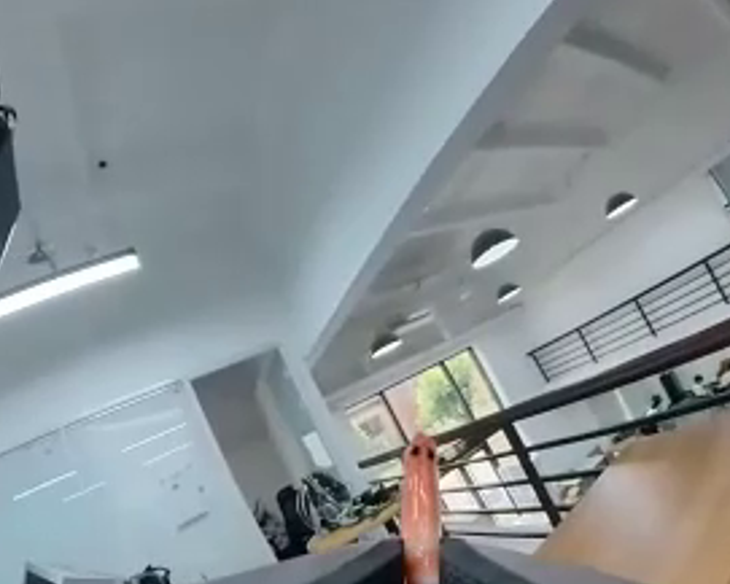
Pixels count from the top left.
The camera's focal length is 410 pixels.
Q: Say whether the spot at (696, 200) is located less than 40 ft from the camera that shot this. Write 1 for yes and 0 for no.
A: 1
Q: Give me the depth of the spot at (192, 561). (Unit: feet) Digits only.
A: 7.7
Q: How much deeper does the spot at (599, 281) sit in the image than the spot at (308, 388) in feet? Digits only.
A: 8.6
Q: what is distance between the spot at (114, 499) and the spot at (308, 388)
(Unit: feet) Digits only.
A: 5.3
